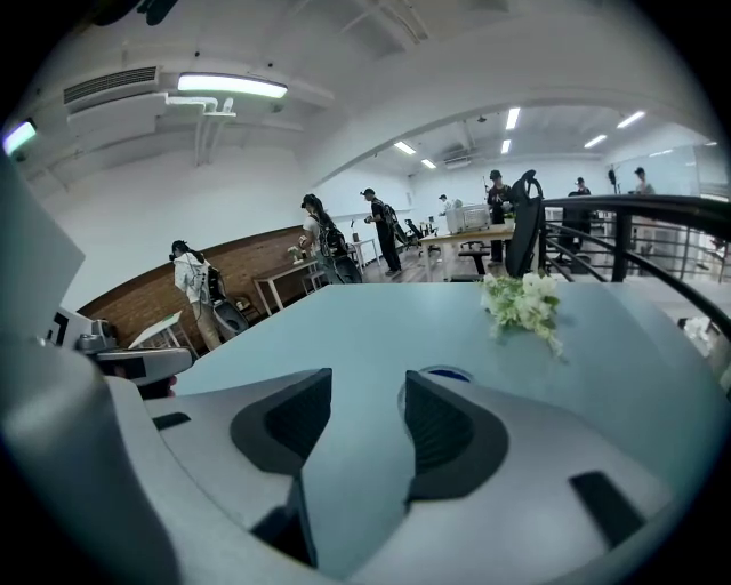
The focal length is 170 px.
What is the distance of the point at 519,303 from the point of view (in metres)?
0.252

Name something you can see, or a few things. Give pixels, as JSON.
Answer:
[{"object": "tape", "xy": [444, 374]}]

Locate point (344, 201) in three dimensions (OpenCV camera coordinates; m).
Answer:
(-0.515, -2.134, 3.922)

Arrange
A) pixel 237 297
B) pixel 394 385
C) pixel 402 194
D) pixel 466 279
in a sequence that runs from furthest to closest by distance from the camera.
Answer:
pixel 402 194, pixel 237 297, pixel 466 279, pixel 394 385

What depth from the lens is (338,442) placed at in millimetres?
167

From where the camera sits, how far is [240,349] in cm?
43.9

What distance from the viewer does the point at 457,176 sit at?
4.684 meters

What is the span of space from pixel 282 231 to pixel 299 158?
159.2cm

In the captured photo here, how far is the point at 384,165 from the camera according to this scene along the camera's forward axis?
16.147ft

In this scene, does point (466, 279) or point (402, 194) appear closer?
point (466, 279)

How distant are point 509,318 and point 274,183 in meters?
3.655

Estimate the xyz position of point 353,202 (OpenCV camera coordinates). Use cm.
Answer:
(-30.8, -221.6, 414.3)

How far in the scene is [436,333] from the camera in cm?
32.1

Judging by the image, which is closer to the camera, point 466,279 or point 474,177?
point 466,279

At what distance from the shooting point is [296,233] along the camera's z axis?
3199mm

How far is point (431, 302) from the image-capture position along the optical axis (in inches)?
17.40

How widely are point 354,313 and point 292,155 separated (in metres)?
3.911

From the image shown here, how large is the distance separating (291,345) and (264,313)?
113.04 inches
